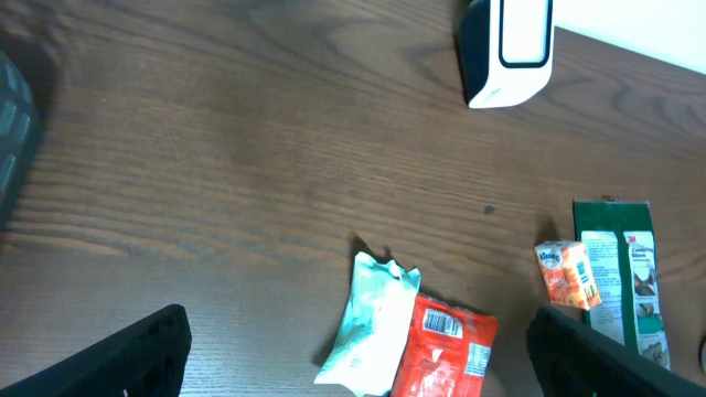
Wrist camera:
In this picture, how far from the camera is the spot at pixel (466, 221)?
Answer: 421mm
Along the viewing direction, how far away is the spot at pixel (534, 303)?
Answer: 437mm
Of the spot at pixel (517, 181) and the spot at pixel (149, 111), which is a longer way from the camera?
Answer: The spot at pixel (517, 181)
